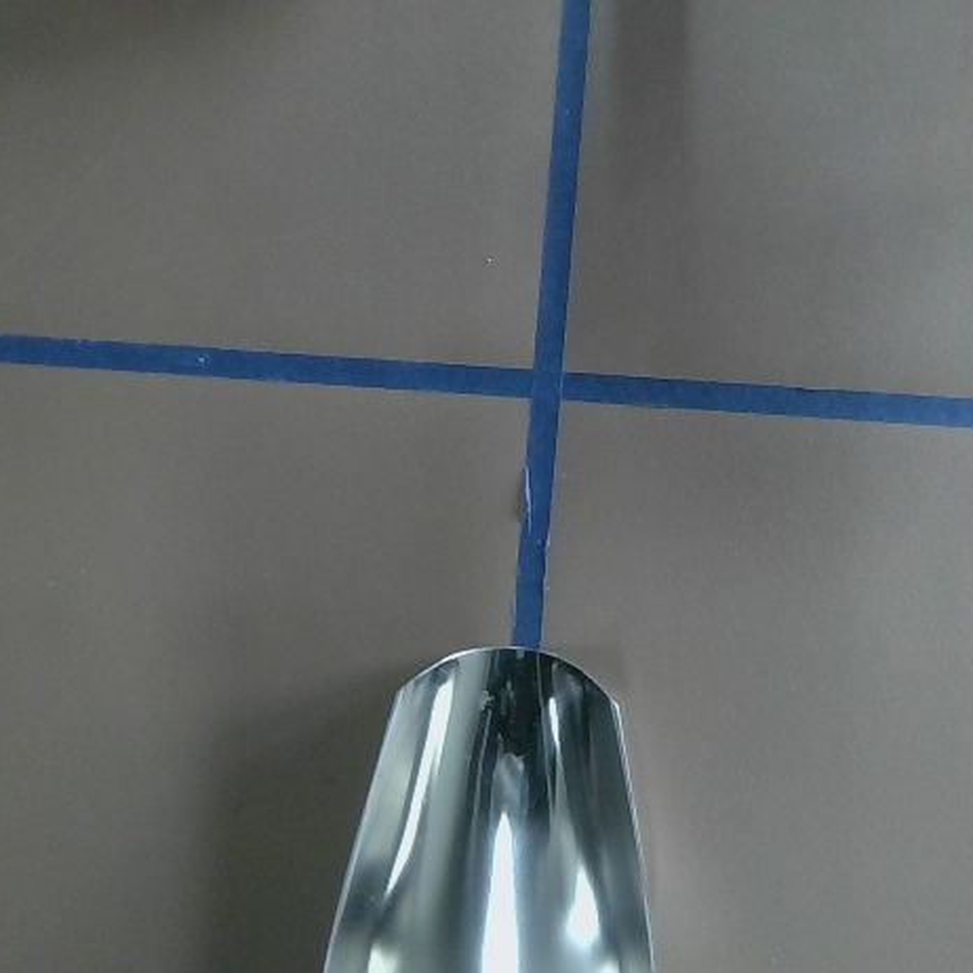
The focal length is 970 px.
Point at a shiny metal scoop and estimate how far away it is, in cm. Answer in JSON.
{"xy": [498, 843], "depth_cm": 30.6}
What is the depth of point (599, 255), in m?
0.34
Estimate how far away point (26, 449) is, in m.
0.33
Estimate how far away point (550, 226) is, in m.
0.34
